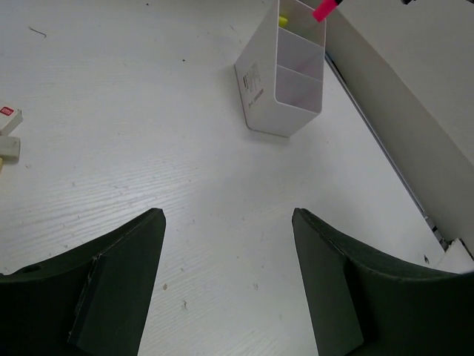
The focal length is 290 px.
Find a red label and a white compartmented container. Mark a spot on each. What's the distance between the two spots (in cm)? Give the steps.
Red label: at (5, 110), depth ≈ 26.6 cm
White compartmented container: at (275, 81), depth ≈ 39.8 cm
Difference across the image ≈ 27.7 cm
Depth difference = 39.8 − 26.6 = 13.2 cm
Distance = √(difference across the image² + depth difference²) = √(27.7² + 13.2²) = 30.7 cm
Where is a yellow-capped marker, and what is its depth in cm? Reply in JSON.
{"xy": [282, 21], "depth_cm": 43.0}
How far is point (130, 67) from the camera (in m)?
0.38
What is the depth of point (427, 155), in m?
0.66
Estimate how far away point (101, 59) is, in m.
0.36
